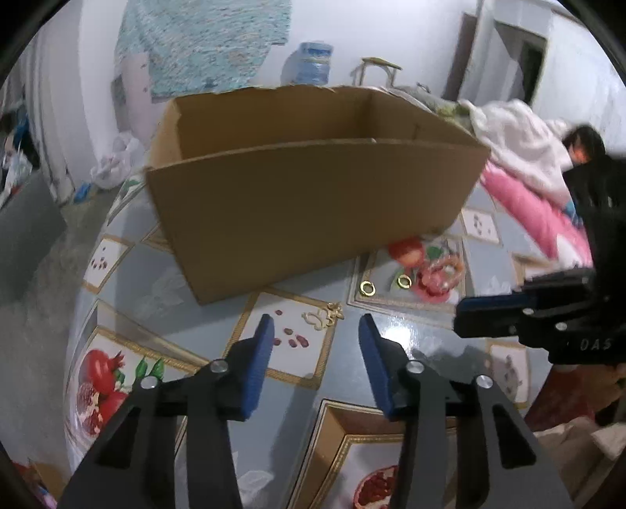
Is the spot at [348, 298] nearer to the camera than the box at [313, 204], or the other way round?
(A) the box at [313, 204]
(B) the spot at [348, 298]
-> (A) the box at [313, 204]
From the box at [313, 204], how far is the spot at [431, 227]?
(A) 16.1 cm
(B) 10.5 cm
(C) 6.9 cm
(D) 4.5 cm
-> (A) 16.1 cm
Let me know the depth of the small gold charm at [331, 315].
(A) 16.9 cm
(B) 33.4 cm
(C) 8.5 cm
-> (A) 16.9 cm
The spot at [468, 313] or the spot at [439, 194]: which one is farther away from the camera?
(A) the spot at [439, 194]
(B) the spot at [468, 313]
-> (A) the spot at [439, 194]
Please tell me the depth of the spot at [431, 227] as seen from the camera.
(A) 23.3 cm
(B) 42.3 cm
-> (A) 23.3 cm
